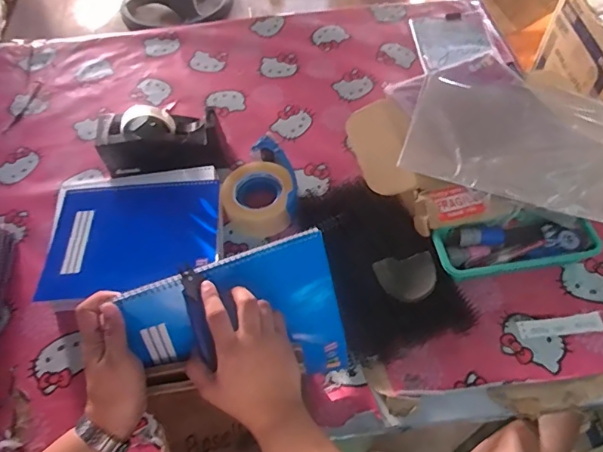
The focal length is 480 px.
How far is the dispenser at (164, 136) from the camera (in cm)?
80.8
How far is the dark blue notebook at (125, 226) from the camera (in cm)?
71.9
